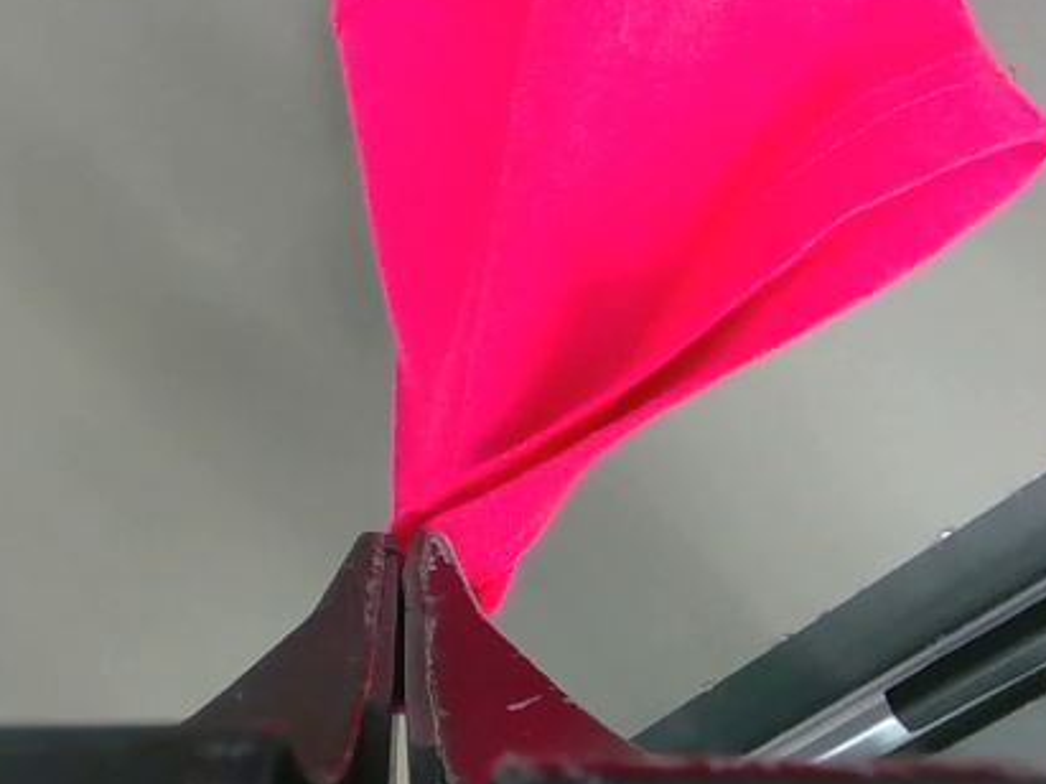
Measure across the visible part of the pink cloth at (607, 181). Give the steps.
True span ~ 15.5 cm
Opposite edges: (372, 216), (1042, 117)
Span in the image = sqrt((1042 - 372)**2 + (216 - 117)**2) = 677 px
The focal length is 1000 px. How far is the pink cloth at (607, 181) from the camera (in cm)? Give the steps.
Depth = focal length * true span / span in the image = 1000 * 15.5 / 677 = 22.9 cm
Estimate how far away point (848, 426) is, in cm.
27.1
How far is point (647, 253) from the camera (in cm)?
22.5
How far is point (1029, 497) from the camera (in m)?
0.27
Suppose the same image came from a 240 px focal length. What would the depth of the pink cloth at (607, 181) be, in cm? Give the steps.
Depth = focal length * true span / span in the image = 240 * 15.5 / 677 = 5.5 cm
